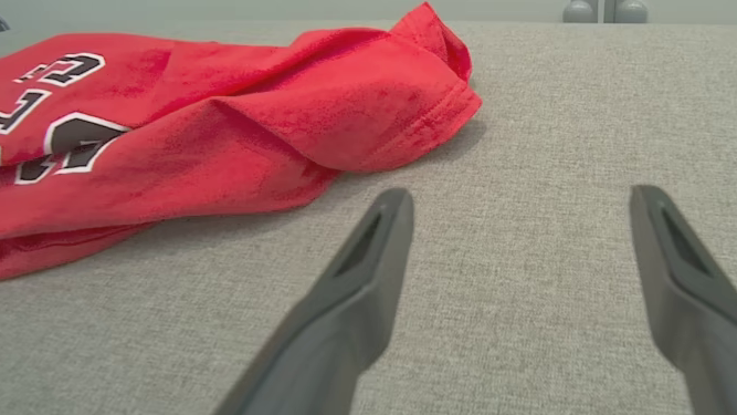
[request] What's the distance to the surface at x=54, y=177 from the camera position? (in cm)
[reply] It's about 27.3 centimetres away.
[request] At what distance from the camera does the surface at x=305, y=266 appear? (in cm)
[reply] Depth: 25.5 centimetres.
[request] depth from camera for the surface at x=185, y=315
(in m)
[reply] The surface at x=185, y=315 sits about 0.255 metres away.
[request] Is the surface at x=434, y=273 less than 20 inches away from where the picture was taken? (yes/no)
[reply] Yes.
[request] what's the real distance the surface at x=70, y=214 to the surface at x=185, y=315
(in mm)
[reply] Roughly 66 millimetres.
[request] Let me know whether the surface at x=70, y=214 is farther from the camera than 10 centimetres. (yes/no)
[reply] Yes.
